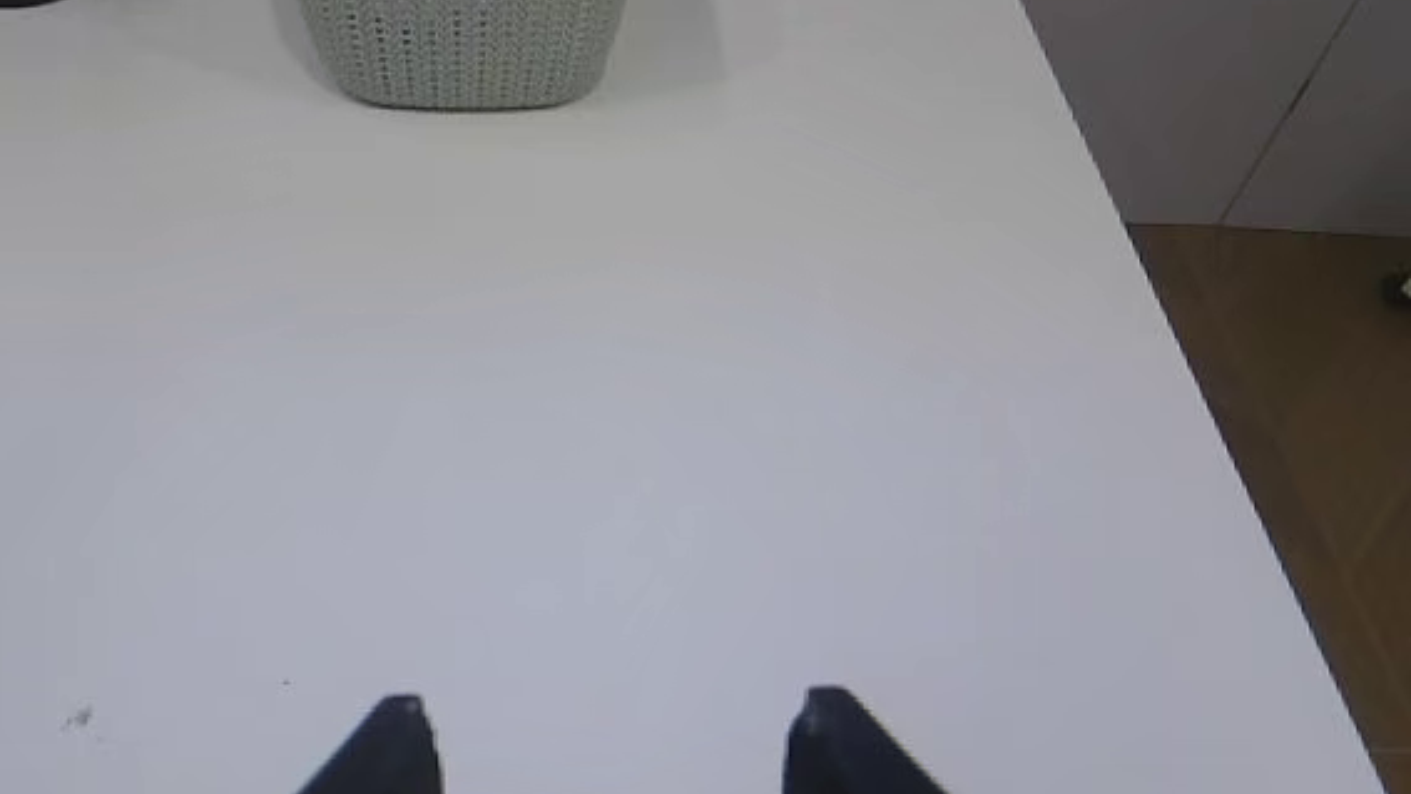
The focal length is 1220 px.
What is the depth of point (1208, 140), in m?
1.549
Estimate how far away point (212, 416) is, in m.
0.424
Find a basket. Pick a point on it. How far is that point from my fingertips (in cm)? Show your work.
Where the fingertips would meet: pixel (607, 726), depth ~ 12.1 cm
Basket: pixel (461, 21), depth ~ 49.8 cm
Ahead = object depth - fingertip depth = 49.8 - 12.1 = 37.7 cm
Right of the fingertips ~ -6.3 cm
Down from the fingertips ~ -20.8 cm
Total distance = sqrt(ahead**2 + right**2 + down**2) = sqrt(37.7**2 + (-6.3)**2 + (-20.8)**2) = 43.5 cm
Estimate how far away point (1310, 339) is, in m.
1.548
